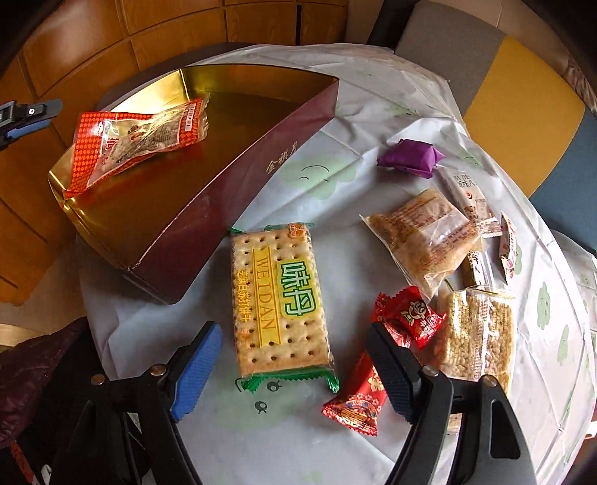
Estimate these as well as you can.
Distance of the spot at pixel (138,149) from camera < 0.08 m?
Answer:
No.
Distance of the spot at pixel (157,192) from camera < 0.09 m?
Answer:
No.
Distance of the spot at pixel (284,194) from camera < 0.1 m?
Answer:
No.
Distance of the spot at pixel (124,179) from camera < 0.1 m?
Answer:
No.
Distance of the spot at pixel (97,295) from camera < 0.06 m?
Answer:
No.
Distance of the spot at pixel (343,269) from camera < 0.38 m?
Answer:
Yes.
